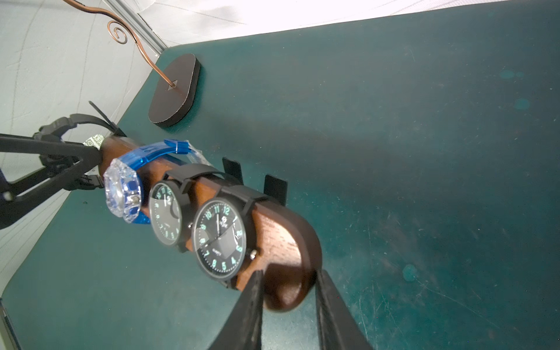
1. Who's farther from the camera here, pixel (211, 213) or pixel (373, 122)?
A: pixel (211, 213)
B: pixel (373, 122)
B: pixel (373, 122)
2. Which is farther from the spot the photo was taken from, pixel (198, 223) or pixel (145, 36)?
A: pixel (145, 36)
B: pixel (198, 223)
A: pixel (145, 36)
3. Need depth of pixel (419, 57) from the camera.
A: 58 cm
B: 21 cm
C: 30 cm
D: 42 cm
C: 30 cm
